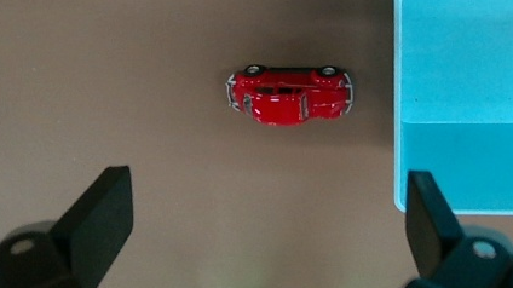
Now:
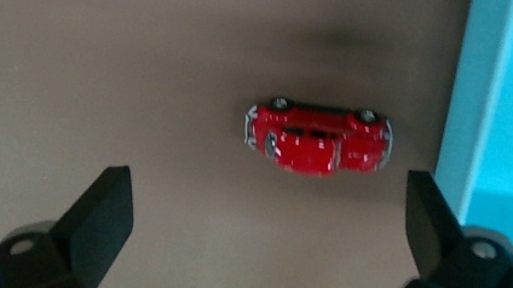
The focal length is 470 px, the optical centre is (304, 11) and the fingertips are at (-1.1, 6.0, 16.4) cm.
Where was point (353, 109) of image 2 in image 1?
[316, 67]
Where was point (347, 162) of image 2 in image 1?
[316, 111]
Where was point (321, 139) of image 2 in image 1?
[289, 94]
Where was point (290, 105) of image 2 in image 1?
[262, 70]
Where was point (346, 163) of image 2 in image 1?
[315, 112]
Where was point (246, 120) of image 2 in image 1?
[227, 87]
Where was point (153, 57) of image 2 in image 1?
[143, 43]
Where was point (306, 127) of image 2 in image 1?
[275, 86]
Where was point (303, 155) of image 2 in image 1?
[277, 110]
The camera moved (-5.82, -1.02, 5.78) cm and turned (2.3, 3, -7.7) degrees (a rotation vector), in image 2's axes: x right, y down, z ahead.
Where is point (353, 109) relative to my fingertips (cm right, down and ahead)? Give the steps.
Match in image 1: (316, 67)
Lens distortion: small
With the camera's turn undone = (316, 67) rotated by (-2.3, -3, 7.7) degrees = (283, 86)
Parallax in x = 283 - 353 = -70 px
Pixels from centre = 283 - 304 = -21 px
Depth = (focal length * move right - pixels from centre * move ahead) / parallax = (470 * (-5.82) - (-21) * 5.78) / (-70) = (-2735.4 - (-121.38)) / (-70) = -2614.02 / (-70) = 37.3 cm
Right of the camera = (x - centre x) * depth / focal length = (353 - 304) * 37.3 / 470 = 3.9 cm
Down from the camera = (y - centre y) * depth / focal length = (109 - 11) * 37.3 / 470 = 7.8 cm
From the fingertips = (right, down, depth) - fingertips = (3.9, 7.8, 37.3) - (-1.1, 6.0, 16.4) = (5.0, 1.8, 20.9) cm
Between the fingers? no
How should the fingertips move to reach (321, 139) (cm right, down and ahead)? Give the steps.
Match in image 1: (289, 94)
Lens distortion: small
With the camera's turn undone = (289, 94) rotated by (-2.3, -3, 7.7) degrees = (252, 109)
Parallax in x = 252 - 321 = -69 px
Pixels from centre = 252 - 304 = -52 px
Depth = (focal length * move right - pixels from centre * move ahead) / parallax = (470 * (-5.82) - (-52) * 5.78) / (-69) = (-2735.4 - (-300.56)) / (-69) = -2434.84 / (-69) = 35.3 cm
Right of the camera = (x - centre x) * depth / focal length = (321 - 304) * 35.3 / 470 = 1.3 cm
Down from the camera = (y - centre y) * depth / focal length = (139 - 11) * 35.3 / 470 = 9.6 cm
From the fingertips = (right, down, depth) - fingertips = (1.3, 9.6, 35.3) - (-1.1, 6.0, 16.4) = (2.4, 3.6, 18.9) cm
Between the fingers? no
